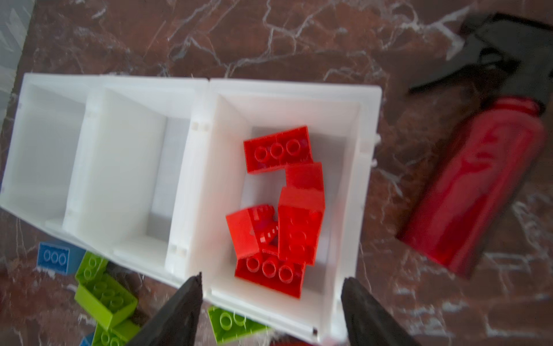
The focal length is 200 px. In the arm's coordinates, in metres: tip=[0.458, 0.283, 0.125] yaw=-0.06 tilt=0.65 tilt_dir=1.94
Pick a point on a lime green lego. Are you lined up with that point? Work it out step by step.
Lime green lego: at (233, 327)
Spot straight below the gripper: (292, 249)
Offset right in the picture ≈ -0.064 m
Offset up in the picture ≈ -0.079 m
Picture right, in the arm's axes = (cos(yaw), sin(yaw)) = (cos(-0.06), sin(-0.06)) = (0.998, -0.060)
Picture up, in the arm's axes = (-sin(yaw), cos(yaw)) = (0.060, 0.998)
Move = offset right × picture right + offset up × picture up = -0.064 × (0.998, -0.060) + (-0.079) × (0.060, 0.998) = (-0.069, -0.075) m
New position = tip + move = (0.458, 0.283) + (-0.069, -0.075) = (0.389, 0.208) m
Distance to move = √((-0.069)² + (-0.075)²) = 0.102 m
Lined up (within 0.02 m)? 0.102 ≥ 0.02, so no
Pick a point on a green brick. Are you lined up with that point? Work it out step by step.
Green brick: at (102, 297)
Spot straight below the gripper: (292, 249)
Offset right in the picture ≈ -0.234 m
Offset up in the picture ≈ -0.070 m
Picture right, in the arm's axes = (cos(yaw), sin(yaw)) = (cos(-0.06), sin(-0.06)) = (0.998, -0.060)
Picture up, in the arm's axes = (-sin(yaw), cos(yaw)) = (0.060, 0.998)
Move = offset right × picture right + offset up × picture up = -0.234 × (0.998, -0.060) + (-0.070) × (0.060, 0.998) = (-0.238, -0.056) m
New position = tip + move = (0.458, 0.283) + (-0.238, -0.056) = (0.220, 0.227) m
Distance to move = √((-0.238)² + (-0.056)²) = 0.244 m
Lined up (within 0.02 m)? 0.244 ≥ 0.02, so no
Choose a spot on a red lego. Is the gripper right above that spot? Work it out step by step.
Red lego: at (275, 150)
Spot straight below the gripper: (292, 249)
Offset right in the picture ≈ -0.019 m
Offset up in the picture ≈ 0.083 m
Picture right, in the arm's axes = (cos(yaw), sin(yaw)) = (cos(-0.06), sin(-0.06)) = (0.998, -0.060)
Picture up, in the arm's axes = (-sin(yaw), cos(yaw)) = (0.060, 0.998)
Move = offset right × picture right + offset up × picture up = -0.019 × (0.998, -0.060) + 0.083 × (0.060, 0.998) = (-0.014, 0.084) m
New position = tip + move = (0.458, 0.283) + (-0.014, 0.084) = (0.444, 0.367) m
Distance to move = √((-0.014)² + 0.084²) = 0.085 m
Lined up (within 0.02 m)? 0.085 ≥ 0.02, so no
